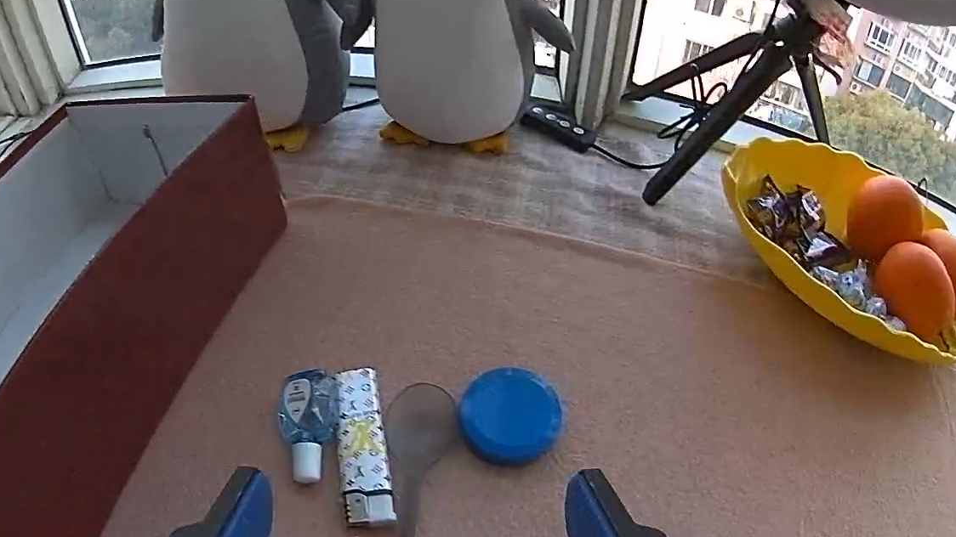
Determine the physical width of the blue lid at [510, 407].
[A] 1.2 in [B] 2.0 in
[B]
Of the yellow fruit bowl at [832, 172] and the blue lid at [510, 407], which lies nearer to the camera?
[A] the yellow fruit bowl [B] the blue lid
[B]
